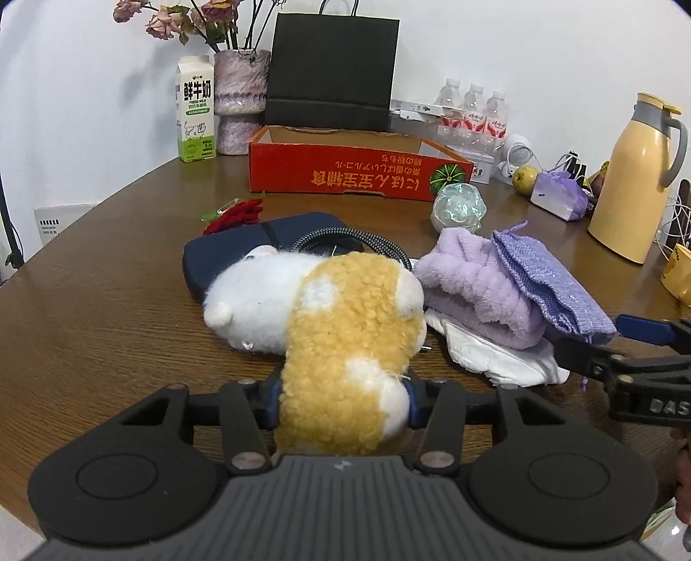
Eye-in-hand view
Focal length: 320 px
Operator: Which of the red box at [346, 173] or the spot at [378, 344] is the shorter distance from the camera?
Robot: The spot at [378, 344] is closest.
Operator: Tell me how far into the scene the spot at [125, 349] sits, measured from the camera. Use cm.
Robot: That's 17.7 cm.
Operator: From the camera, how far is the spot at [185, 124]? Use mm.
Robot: It's roughly 542 mm from the lens.
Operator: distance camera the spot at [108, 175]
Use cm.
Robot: Around 74.6 cm.
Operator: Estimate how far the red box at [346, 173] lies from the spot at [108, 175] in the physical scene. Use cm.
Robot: 81.0 cm
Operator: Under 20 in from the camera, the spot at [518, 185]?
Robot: no
